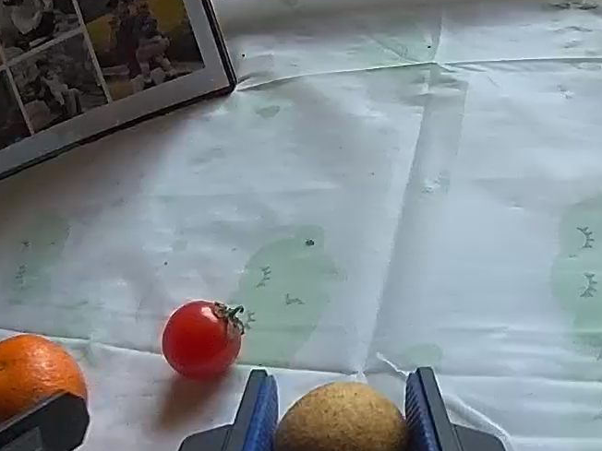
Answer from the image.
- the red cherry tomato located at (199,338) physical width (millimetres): 27
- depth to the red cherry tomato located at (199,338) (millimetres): 184
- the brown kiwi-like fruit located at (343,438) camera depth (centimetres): 11
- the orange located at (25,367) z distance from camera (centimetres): 15
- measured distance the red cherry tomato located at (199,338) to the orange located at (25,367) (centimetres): 6
